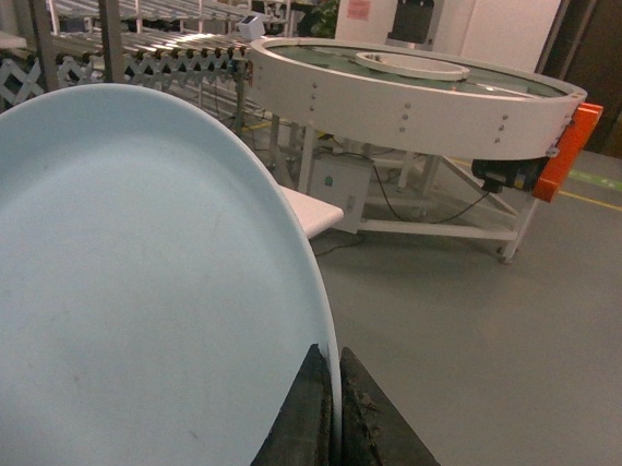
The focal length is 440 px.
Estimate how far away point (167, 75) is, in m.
2.135
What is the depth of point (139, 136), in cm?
13.7
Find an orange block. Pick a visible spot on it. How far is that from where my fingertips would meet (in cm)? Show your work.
Where the fingertips would meet: at (327, 360), depth ~ 10.1 cm
Orange block: at (573, 140), depth ~ 186.5 cm
Ahead = object depth - fingertip depth = 186.5 - 10.1 = 176.4 cm
Right of the fingertips ~ 121.6 cm
Down from the fingertips ~ -54.6 cm
Straight-line distance = sqrt(ahead**2 + right**2 + down**2) = sqrt(176.4**2 + 121.6**2 + (-54.6)**2) = 221.1 cm
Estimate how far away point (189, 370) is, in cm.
12.0
